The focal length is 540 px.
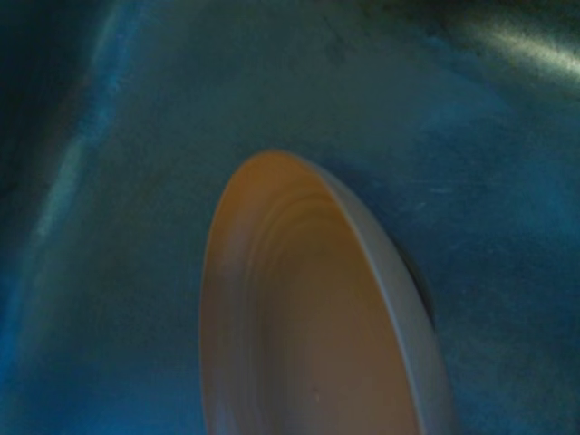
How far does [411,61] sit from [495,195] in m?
0.073

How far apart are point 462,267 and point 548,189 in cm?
5.0

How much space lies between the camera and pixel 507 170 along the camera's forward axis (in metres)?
0.245

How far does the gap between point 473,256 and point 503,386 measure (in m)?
0.060

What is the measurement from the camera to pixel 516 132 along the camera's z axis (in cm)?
24.2

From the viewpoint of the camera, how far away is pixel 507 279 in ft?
0.811

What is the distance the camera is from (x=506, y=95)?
9.56 inches

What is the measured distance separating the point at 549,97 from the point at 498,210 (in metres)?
0.053

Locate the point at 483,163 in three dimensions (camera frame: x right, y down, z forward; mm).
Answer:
(84, -26, 247)

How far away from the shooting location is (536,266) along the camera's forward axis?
24.3cm

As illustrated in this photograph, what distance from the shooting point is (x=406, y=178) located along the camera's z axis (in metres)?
0.259

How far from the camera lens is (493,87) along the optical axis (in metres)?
0.244

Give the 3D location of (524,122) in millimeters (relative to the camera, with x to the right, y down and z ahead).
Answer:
(100, -43, 241)

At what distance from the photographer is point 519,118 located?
0.793 ft

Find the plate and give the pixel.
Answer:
(317, 344)
